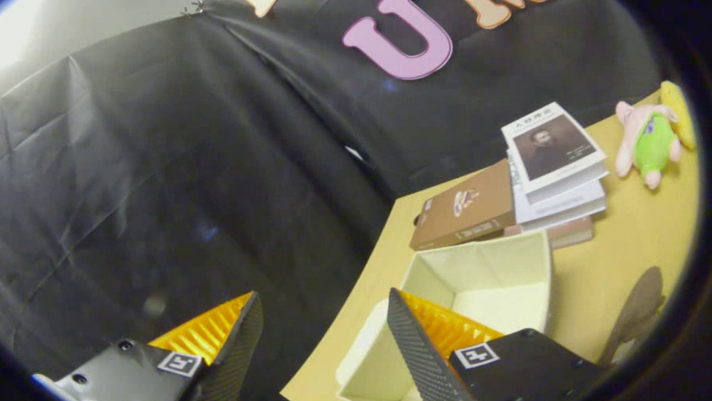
**Camera distance of the spot at pixel (265, 207) (centimeters)?**
73.6 cm

**does the camera sit more than 200 cm from the spot at pixel (302, 91)
True or false?**
False

**If I'm looking through this camera, how far away is the spot at pixel (365, 360) (centimeters)?**
25.4 cm

